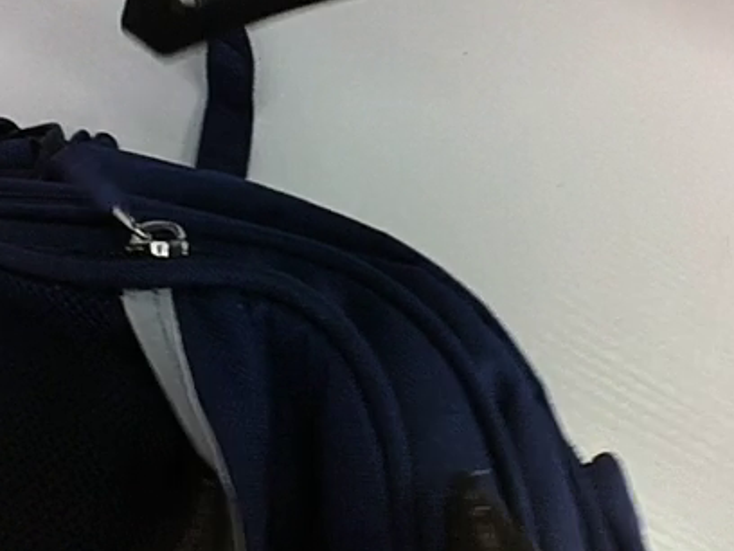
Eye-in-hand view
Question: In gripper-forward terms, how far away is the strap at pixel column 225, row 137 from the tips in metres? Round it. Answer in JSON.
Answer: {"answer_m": 0.19}

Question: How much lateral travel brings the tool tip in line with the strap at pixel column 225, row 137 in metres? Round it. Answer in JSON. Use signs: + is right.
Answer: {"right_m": -0.05}

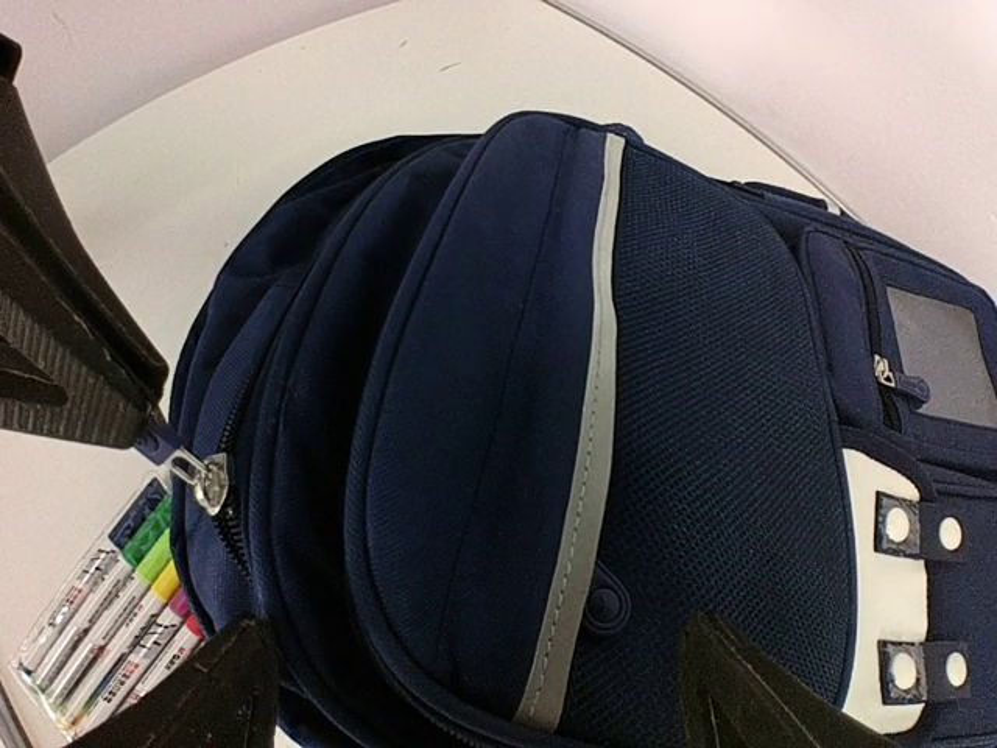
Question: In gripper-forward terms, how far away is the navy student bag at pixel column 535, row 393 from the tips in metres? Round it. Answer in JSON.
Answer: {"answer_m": 0.06}

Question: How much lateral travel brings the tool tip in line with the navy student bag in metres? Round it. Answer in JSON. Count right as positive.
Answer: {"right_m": 0.01}

